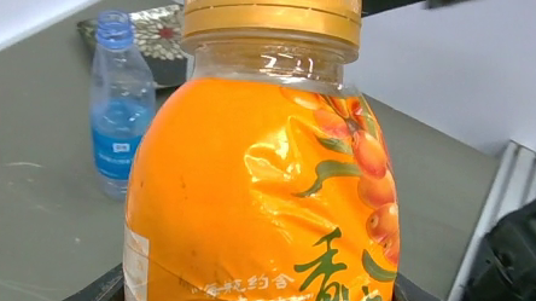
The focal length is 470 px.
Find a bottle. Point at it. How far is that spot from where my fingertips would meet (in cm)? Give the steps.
Where the fingertips would meet: at (251, 265), depth: about 14.9 cm
Bottle: at (123, 100), depth: about 44.6 cm
Ahead = object depth - fingertip depth = 44.6 - 14.9 = 29.7 cm
Right of the fingertips: about -11.9 cm
Down from the fingertips: about -11.7 cm
Total distance = sqrt(ahead^2 + right^2 + down^2) = sqrt(29.7^2 + (-11.9)^2 + (-11.7)^2) = 34.1 cm
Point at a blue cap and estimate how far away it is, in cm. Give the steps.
Position in the image: (115, 34)
Edge pixels: (115, 11), (115, 48)
Size in pixels = 48 - 11 = 37 px
True size: about 3.4 cm
Distance = focal length * true size / size in pixels = 470 * 3.4 / 37 = 43.2 cm
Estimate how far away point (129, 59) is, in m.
0.424
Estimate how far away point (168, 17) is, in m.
0.788
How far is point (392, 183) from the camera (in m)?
0.101
